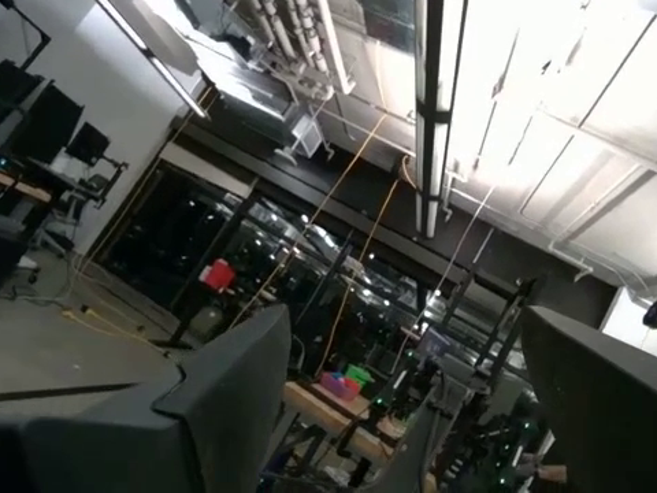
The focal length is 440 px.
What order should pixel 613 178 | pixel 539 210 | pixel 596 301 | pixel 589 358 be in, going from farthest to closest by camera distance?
pixel 596 301 → pixel 539 210 → pixel 613 178 → pixel 589 358

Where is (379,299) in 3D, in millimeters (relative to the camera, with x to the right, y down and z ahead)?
(575, 582, 4870)

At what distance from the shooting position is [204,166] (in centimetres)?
564.0

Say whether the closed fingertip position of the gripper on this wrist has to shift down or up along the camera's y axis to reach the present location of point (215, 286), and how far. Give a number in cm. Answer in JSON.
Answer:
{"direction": "down", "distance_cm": 38.3}

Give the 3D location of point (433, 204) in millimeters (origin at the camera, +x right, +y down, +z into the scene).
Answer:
(841, -333, 3490)

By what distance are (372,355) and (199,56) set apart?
11.734ft

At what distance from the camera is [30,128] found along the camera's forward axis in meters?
3.478

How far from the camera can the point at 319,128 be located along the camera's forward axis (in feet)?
17.277

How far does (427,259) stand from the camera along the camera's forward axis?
4944 mm

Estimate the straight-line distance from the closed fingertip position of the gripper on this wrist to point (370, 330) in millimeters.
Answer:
4766

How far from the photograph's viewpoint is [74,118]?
3.760 metres

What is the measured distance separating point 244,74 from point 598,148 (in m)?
3.350

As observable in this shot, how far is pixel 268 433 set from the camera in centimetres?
9.2

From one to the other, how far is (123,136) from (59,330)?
2.340 m

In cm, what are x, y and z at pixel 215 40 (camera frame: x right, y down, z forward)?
(-94.1, -173.6, 384.1)

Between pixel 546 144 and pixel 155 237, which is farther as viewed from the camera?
pixel 155 237

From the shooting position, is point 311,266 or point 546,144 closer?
point 546,144

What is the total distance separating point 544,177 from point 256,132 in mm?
3468

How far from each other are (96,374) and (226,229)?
2.461 metres

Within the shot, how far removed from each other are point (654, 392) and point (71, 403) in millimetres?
3121

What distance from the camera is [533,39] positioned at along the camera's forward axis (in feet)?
7.912

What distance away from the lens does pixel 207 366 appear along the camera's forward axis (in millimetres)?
74

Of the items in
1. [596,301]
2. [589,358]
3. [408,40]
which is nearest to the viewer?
[589,358]

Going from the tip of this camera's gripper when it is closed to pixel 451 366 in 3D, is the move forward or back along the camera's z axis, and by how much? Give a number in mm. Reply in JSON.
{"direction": "forward", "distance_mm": 455}

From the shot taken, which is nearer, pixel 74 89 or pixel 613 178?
pixel 613 178

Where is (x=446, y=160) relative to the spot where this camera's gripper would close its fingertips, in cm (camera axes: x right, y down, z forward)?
(74.1, -56.8, 268.2)

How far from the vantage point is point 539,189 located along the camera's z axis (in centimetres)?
379.4
